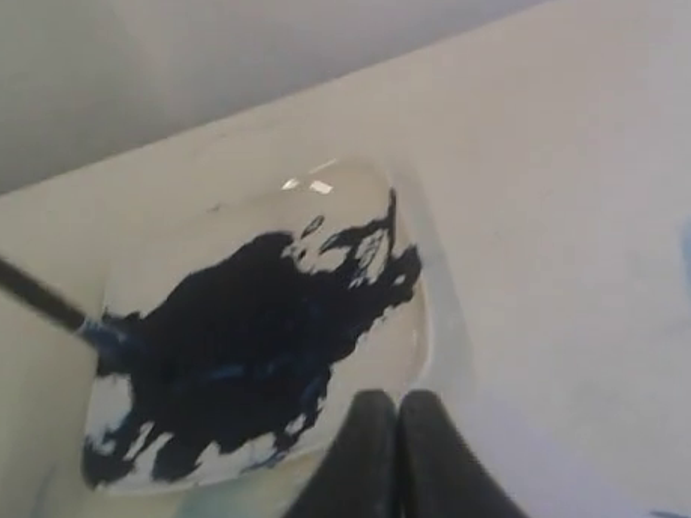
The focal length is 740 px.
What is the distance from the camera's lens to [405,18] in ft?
2.10

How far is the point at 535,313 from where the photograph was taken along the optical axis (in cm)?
42.2

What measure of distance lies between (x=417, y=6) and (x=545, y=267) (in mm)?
300

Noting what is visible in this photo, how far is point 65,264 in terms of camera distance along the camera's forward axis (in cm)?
61.0

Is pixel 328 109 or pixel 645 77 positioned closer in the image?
pixel 645 77

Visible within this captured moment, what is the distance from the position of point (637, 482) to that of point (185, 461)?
24.8 cm

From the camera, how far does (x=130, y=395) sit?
1.601ft

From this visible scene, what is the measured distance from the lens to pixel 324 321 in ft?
1.54

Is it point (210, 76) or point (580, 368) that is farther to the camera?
point (210, 76)

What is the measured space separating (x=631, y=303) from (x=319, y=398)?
0.18m

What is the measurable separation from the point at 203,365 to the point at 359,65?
12.77 inches

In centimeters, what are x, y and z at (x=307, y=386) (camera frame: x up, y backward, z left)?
(-7.5, -44.0, 2.2)

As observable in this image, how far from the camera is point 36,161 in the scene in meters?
0.71

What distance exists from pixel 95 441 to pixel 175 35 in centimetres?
34.0

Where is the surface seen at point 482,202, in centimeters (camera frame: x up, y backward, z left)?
(3.8, -49.1, -9.2)

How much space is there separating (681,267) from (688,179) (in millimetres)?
68

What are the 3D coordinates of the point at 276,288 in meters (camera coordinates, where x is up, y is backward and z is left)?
(-0.020, -0.502, 0.047)

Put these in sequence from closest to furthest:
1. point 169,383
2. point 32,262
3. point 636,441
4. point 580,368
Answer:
point 636,441, point 580,368, point 169,383, point 32,262

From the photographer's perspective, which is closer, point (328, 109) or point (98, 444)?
point (98, 444)

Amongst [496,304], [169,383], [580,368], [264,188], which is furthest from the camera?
[264,188]

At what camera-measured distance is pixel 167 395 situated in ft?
1.56

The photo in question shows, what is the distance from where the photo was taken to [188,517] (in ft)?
1.38

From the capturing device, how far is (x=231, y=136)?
2.116 feet
